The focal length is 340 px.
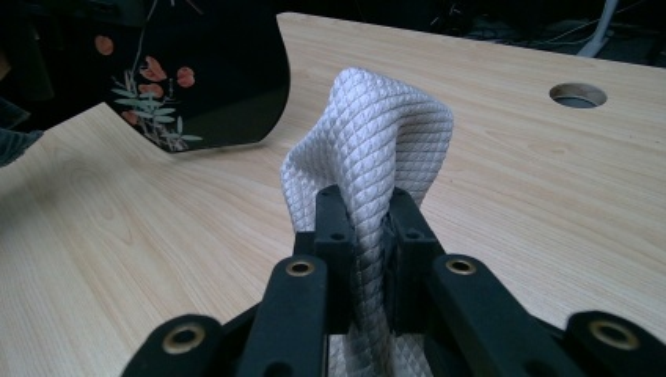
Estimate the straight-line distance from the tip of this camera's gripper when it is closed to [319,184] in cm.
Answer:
1.6

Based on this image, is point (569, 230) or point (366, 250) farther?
point (569, 230)

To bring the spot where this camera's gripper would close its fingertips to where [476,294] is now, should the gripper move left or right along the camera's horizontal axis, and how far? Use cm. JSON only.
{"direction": "right", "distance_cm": 1.7}

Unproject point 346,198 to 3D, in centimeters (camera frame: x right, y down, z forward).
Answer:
(0.4, 0.3, 9.4)

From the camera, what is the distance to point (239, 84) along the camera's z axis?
1.021ft

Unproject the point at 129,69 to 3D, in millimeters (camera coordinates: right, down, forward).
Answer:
(-180, -105, 300)

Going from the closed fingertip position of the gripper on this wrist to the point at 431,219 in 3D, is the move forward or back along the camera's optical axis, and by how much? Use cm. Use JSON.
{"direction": "forward", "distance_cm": 15.3}

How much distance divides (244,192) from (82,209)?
0.171m

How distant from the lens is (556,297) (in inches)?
8.17

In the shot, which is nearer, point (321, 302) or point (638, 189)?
point (321, 302)

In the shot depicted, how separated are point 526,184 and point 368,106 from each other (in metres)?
0.236

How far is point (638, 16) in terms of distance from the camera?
155.7cm

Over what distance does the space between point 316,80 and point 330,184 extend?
372 millimetres

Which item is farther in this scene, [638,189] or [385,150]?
[638,189]

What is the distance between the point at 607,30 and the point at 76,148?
80.05 inches

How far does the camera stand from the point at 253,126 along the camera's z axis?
13.68 inches

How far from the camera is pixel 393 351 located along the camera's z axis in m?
0.091

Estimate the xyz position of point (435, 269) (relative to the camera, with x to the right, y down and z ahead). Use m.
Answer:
(0.021, 0.016, 0.069)

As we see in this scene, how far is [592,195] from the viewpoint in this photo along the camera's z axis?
0.841 feet

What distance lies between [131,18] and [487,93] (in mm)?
348

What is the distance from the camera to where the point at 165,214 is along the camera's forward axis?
0.317 metres

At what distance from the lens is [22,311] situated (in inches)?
10.38

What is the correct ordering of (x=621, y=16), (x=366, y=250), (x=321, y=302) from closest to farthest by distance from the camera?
(x=321, y=302) → (x=366, y=250) → (x=621, y=16)

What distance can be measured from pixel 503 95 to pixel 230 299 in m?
0.337

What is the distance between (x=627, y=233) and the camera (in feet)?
0.757

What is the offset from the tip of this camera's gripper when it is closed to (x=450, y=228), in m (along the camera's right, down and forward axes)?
(0.080, 0.024, 0.144)

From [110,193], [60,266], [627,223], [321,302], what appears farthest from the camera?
[110,193]
